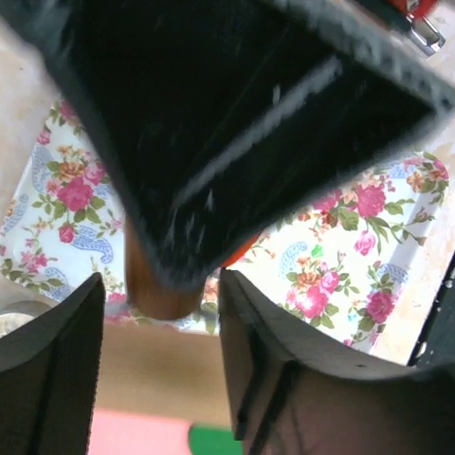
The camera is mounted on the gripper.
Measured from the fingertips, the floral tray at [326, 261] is 216 mm away.
